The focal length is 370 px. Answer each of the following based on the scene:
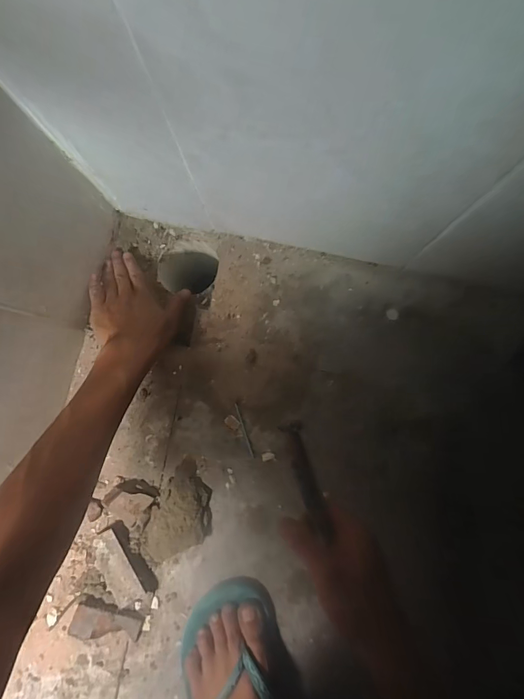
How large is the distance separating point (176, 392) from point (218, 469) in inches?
4.39

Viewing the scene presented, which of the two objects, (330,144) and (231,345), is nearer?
(330,144)

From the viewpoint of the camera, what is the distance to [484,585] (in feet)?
1.484

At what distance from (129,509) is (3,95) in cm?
42.6

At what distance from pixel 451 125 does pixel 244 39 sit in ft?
0.425

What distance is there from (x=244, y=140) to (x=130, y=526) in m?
0.445

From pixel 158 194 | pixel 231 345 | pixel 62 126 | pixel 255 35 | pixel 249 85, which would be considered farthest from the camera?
pixel 231 345

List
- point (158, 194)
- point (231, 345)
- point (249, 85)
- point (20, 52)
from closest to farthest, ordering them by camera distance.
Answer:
point (249, 85)
point (20, 52)
point (158, 194)
point (231, 345)

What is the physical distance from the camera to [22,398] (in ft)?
1.324

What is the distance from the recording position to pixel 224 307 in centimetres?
48.7

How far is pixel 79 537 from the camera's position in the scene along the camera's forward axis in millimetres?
465

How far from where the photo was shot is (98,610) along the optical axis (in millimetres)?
443

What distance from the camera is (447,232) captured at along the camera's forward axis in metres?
0.360

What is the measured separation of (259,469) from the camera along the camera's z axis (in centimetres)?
46.4

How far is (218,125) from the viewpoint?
0.273 metres

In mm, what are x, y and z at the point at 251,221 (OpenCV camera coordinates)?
(-13, -158, 455)

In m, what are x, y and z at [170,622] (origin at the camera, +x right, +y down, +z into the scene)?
(-0.112, 0.333, 0.451)

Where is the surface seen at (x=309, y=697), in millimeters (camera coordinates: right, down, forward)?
(56, 412, 437)

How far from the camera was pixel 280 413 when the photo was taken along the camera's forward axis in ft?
1.543

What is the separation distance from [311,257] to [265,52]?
0.295 metres

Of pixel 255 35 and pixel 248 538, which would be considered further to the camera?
pixel 248 538

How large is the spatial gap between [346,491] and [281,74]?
0.457m

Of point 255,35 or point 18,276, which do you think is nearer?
point 255,35
